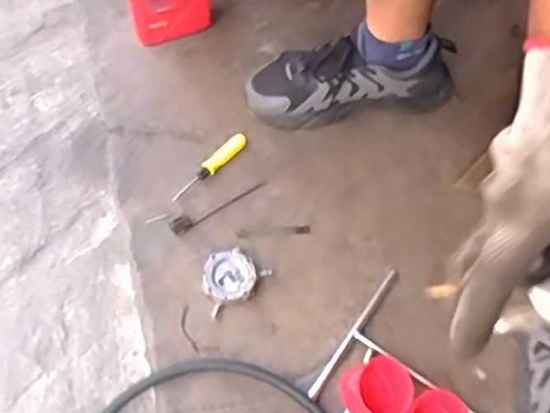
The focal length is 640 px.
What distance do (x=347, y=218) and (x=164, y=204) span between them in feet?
0.810

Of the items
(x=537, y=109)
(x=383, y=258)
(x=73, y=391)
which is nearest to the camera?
(x=537, y=109)

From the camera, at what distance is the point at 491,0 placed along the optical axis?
1082 millimetres

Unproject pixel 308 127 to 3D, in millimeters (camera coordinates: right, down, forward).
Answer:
(47, -113, 930)

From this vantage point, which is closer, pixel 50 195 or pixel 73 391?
pixel 73 391

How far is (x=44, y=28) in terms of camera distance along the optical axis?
3.394ft

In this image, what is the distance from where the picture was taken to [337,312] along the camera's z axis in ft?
2.646

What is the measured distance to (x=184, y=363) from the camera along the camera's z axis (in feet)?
2.439

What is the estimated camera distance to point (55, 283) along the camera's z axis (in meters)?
0.817

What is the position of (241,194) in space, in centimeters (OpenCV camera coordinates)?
(-4.6, -1.6, 87.2)

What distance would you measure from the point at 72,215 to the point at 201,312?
23.3cm

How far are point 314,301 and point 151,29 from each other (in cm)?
47.5

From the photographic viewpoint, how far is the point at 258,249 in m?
0.832

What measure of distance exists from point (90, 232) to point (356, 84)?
1.347 feet

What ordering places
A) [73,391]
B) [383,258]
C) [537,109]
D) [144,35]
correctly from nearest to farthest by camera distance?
1. [537,109]
2. [73,391]
3. [383,258]
4. [144,35]

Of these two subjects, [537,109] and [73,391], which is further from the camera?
[73,391]

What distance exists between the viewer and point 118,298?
0.806 metres

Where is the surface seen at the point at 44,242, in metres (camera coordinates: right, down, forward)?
(-0.310, 0.049, 0.844)

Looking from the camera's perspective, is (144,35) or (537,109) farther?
(144,35)

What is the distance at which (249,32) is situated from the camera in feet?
3.397

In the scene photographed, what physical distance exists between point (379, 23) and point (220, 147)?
262 mm

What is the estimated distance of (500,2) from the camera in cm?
108.2

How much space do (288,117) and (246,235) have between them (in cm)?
19.0
